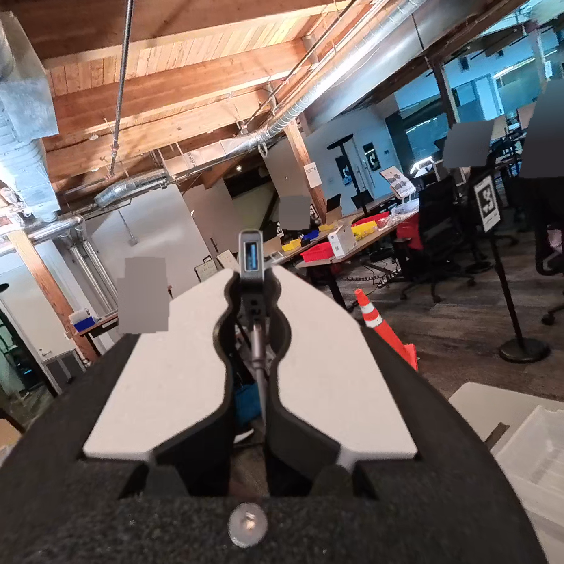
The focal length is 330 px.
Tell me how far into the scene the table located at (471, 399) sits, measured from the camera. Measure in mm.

1016 mm or so.

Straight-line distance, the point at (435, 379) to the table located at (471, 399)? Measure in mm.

Approximately 1299 mm.

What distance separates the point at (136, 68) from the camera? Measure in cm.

About 364 cm.

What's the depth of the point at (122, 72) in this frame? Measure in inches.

I'd estimate 100 in.

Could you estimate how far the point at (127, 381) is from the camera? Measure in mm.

Roughly 73 mm from the viewpoint.

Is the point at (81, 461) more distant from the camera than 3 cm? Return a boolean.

True

